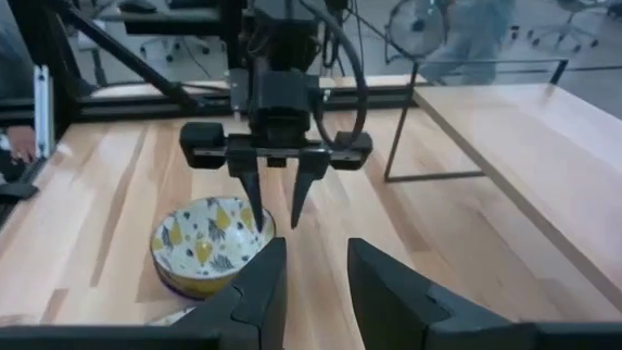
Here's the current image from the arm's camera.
Operator: Along the gripper's forward direction, how far do the fingertips have left to the patterned bowl located at (x=208, y=239)?
A. 253mm
B. 166mm
C. 386mm
Robot: A
Operator: how much to nudge the hand left or right for the patterned bowl located at (x=208, y=239)
A. 94mm right
B. 94mm left
Robot: B
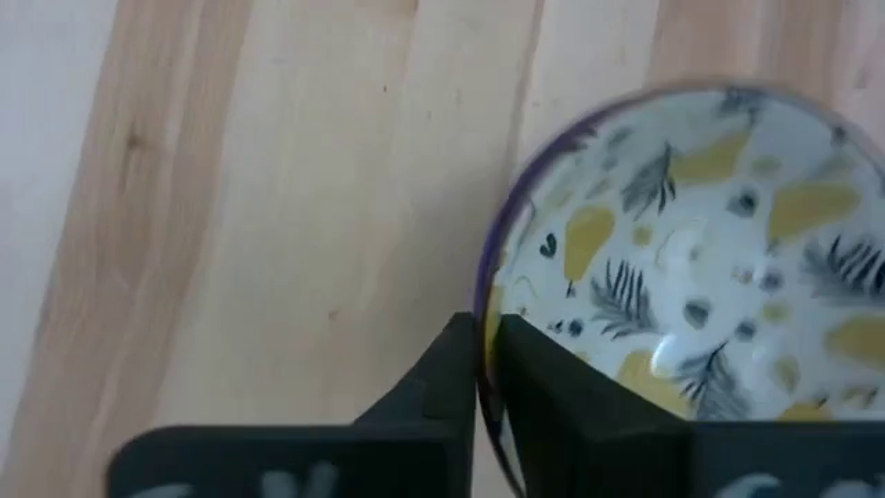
Operator: Along the gripper's forward direction, how far do the fingertips have left to the patterned bowl located at (x=683, y=255)?
A. 50mm
B. 195mm
C. 25mm
D. 99mm
Robot: C
Operator: how much to nudge the hand left or right for the patterned bowl located at (x=683, y=255)
A. 59mm left
B. 59mm right
Robot: B
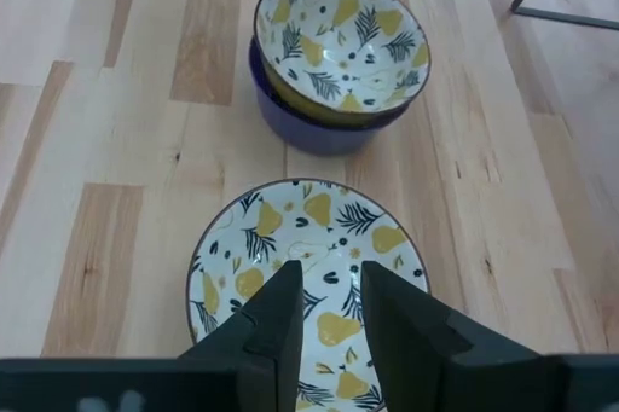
Operator: Along the gripper's forward direction, how far do the fingertips have left to the patterned bowl located at (x=339, y=34)?
A. 25mm
B. 52mm
C. 108mm
D. 227mm
Robot: D
Operator: how much to nudge the hand left or right for the patterned bowl located at (x=339, y=34)
A. 23mm right
B. 23mm left
Robot: A
